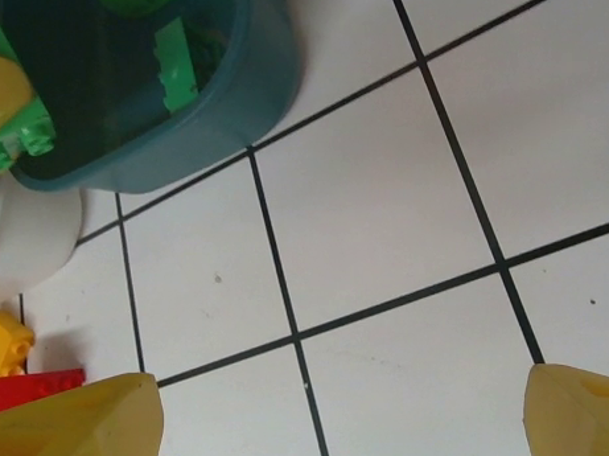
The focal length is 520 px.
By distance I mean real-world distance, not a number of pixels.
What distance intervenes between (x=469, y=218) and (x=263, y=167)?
11.0 centimetres

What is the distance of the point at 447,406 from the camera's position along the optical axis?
0.683 ft

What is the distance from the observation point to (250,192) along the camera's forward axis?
10.80 inches

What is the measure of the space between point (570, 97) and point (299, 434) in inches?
7.29

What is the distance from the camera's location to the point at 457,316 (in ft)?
0.693

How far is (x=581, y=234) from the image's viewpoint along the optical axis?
192 millimetres

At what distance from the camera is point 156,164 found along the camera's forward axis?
25.1 centimetres

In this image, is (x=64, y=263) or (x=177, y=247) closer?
(x=177, y=247)

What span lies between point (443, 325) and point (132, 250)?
7.37 inches

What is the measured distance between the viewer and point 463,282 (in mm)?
212

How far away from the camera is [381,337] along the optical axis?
227 millimetres

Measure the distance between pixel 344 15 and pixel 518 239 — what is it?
143 millimetres

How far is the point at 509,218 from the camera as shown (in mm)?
206

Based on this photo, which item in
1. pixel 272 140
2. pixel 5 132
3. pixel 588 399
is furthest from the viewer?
pixel 272 140

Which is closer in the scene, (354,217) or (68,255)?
(354,217)

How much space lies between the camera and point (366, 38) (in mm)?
252

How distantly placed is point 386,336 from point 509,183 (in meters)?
0.083

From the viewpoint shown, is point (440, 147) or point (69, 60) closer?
point (440, 147)

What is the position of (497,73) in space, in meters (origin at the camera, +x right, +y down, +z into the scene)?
(0.083, -0.066, 0.217)

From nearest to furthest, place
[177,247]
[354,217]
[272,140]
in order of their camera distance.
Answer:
1. [354,217]
2. [272,140]
3. [177,247]

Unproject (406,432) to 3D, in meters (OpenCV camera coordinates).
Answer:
(0.042, 0.084, 0.215)

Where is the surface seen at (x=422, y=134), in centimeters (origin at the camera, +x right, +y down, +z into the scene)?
(5.3, -4.2, 23.0)

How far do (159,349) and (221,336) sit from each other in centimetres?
4.3
